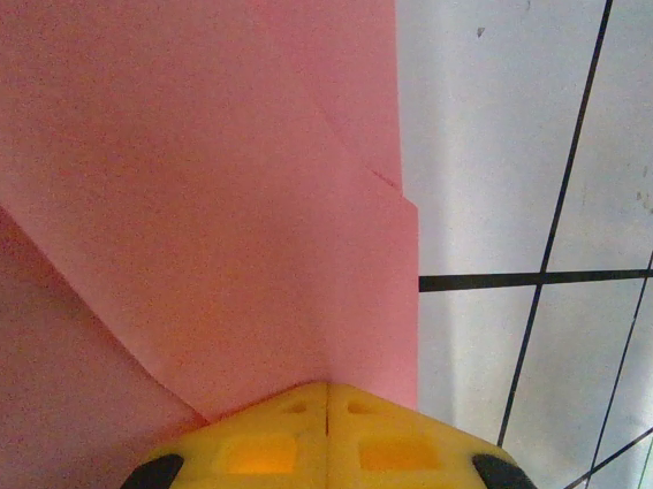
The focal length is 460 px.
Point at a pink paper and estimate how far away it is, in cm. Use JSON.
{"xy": [136, 121], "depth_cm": 6.0}
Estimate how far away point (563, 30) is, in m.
0.12
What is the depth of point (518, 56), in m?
0.11
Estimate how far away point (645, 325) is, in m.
0.22
